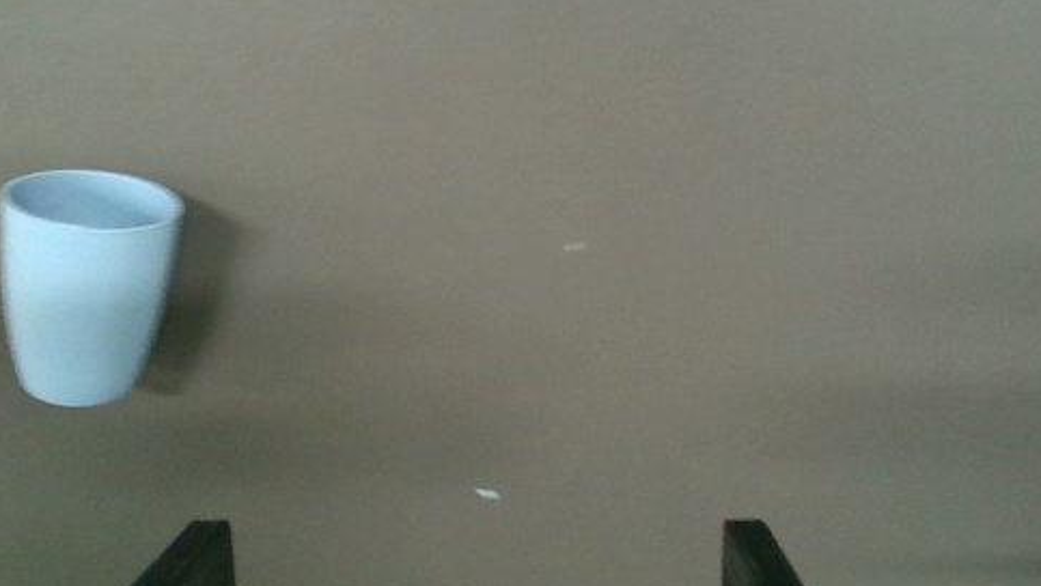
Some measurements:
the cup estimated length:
5 inches
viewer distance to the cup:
15 inches
